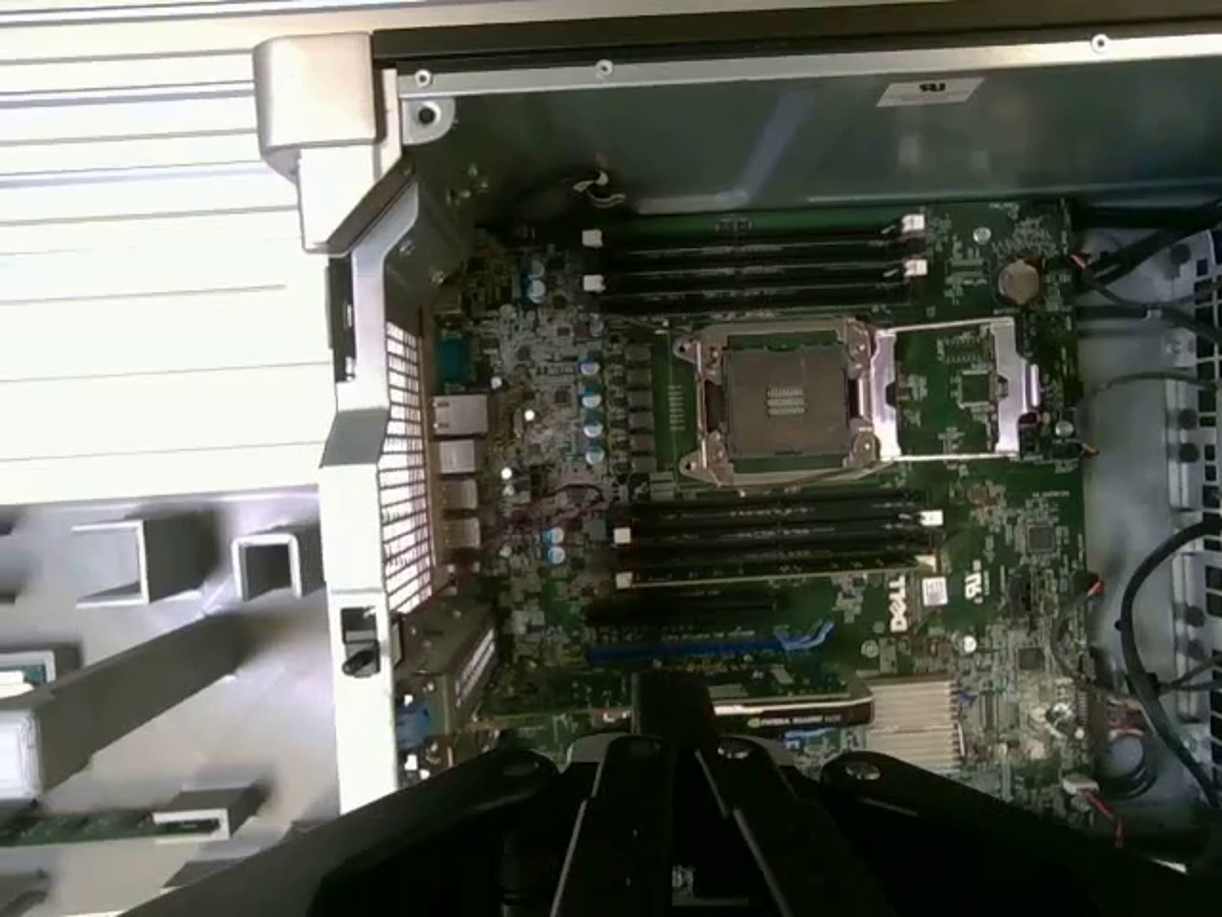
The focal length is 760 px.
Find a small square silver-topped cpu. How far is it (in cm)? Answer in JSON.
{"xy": [787, 396], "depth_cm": 35.4}
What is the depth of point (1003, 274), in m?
0.35
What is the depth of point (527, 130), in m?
0.24
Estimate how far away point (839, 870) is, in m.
0.08
